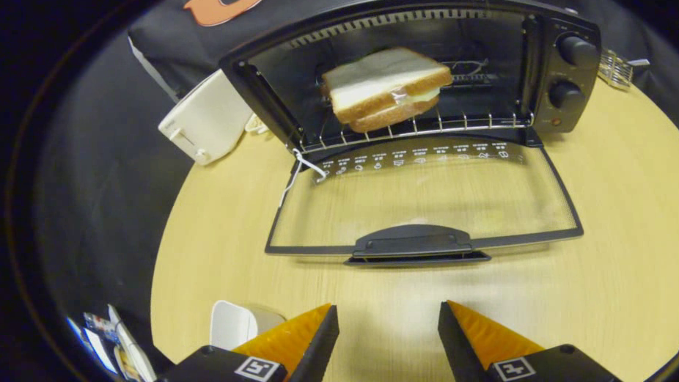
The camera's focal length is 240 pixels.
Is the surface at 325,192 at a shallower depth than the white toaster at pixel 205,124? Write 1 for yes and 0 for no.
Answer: 1
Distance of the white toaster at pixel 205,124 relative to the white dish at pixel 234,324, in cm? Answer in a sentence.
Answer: Measured point to point, the white dish at pixel 234,324 and the white toaster at pixel 205,124 are 36.9 cm apart.
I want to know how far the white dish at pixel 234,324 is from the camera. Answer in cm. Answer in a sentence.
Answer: The image puts the white dish at pixel 234,324 at a depth of 19.9 cm.
